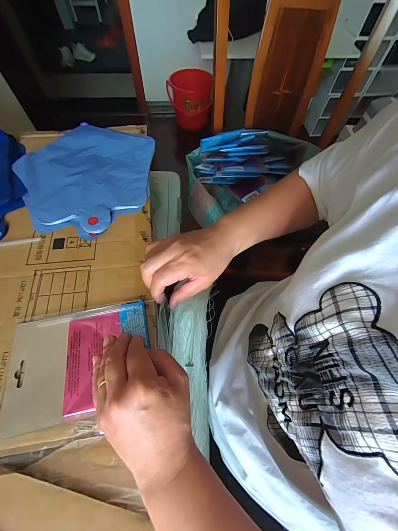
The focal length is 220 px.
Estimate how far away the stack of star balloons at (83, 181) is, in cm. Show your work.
Endpoints: (12, 169), (150, 169)
True size ≈ 24.1 cm
Size in the image = 150 − 12 = 138 px
Distance = focal length × true size / size in the image = 220 × 24.1 / 138 = 38.4 cm
